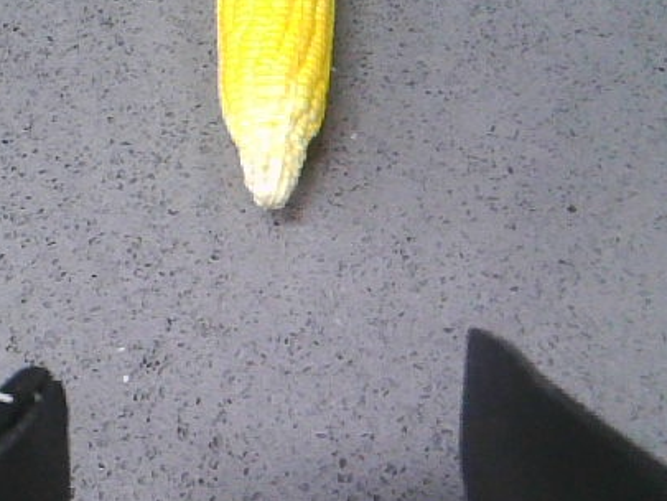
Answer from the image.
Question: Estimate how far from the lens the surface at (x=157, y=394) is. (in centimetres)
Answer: Approximately 27.3 centimetres.

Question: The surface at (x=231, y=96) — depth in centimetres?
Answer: Approximately 29.5 centimetres.

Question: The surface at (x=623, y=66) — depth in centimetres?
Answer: Approximately 36.1 centimetres.

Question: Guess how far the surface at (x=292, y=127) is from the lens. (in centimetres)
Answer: Approximately 29.1 centimetres.

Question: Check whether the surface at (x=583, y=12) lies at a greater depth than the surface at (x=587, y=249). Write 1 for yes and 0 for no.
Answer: 1

